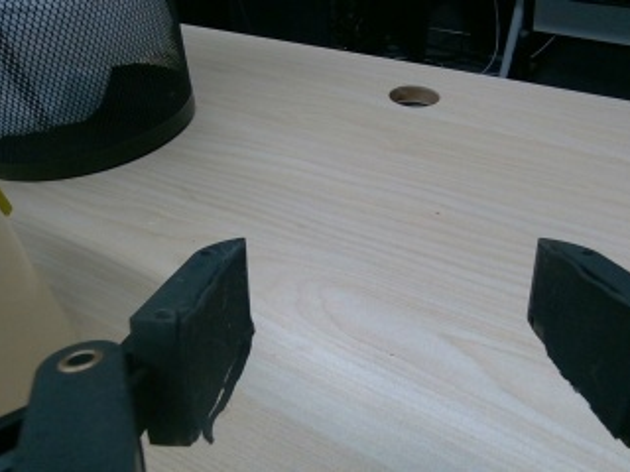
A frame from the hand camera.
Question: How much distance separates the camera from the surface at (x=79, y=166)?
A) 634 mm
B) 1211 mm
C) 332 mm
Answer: C

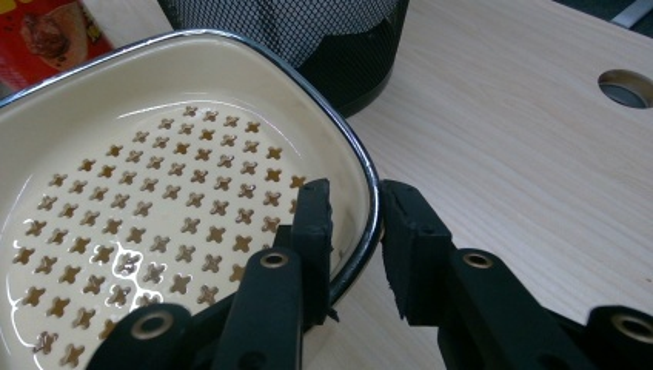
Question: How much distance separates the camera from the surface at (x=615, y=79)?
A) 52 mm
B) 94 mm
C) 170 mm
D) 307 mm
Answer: D

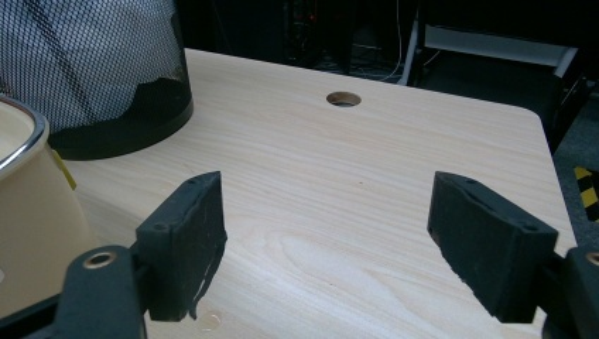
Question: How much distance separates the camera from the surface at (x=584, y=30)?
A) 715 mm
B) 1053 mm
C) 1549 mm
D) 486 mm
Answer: A

